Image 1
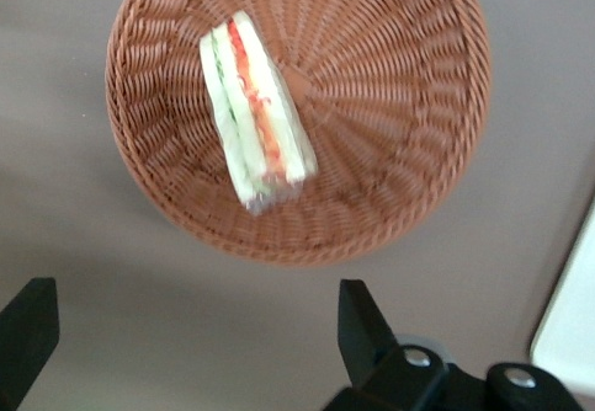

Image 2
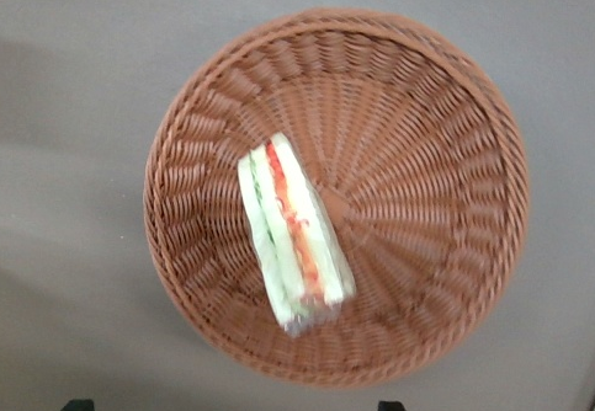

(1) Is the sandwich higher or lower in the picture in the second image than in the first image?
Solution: lower
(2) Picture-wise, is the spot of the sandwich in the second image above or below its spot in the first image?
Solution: below
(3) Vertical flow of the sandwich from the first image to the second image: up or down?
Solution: down
